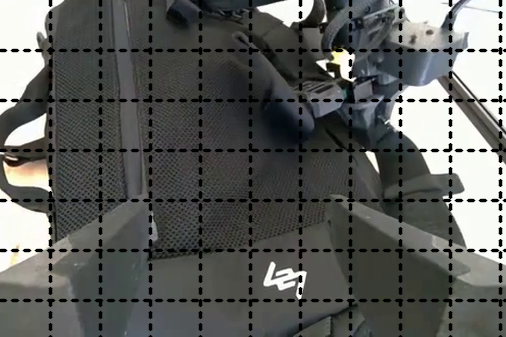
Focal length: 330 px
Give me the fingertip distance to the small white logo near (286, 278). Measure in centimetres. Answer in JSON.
{"value_cm": 10.7}
